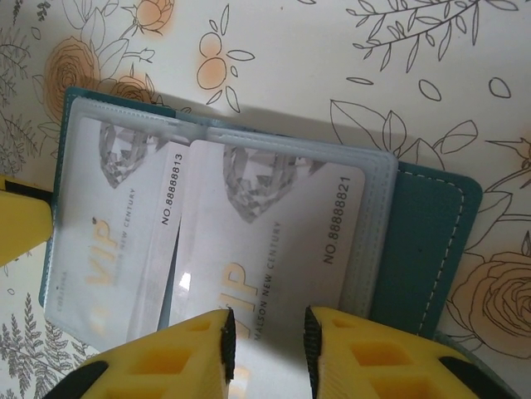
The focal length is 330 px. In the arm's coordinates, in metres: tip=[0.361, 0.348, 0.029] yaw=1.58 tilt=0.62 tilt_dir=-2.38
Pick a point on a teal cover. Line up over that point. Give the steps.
Teal cover: at (423, 250)
Where the gripper would land: (277, 318)
Gap right in the image: about 0.040 m
Gap up in the image: about 0.022 m
Image right, in the arm's axes = (cos(yaw), sin(yaw)) = (cos(1.58), sin(1.58)) = (-0.009, 1.000)
Image up, in the arm's axes = (-sin(yaw), cos(yaw)) = (-1.000, -0.009)
Move = gap right * image right + gap up * image up = 0.040 * (-0.009, 1.000) + 0.022 * (-1.000, -0.009) = (-0.022, 0.040) m
Goal = tip + move = (0.361, 0.348) + (-0.022, 0.040) = (0.339, 0.388) m
Distance to move = sqrt((-0.022)^2 + 0.040^2) = 0.046 m
Already lined up (within 0.02 m)? 0.046 >= 0.02, so no
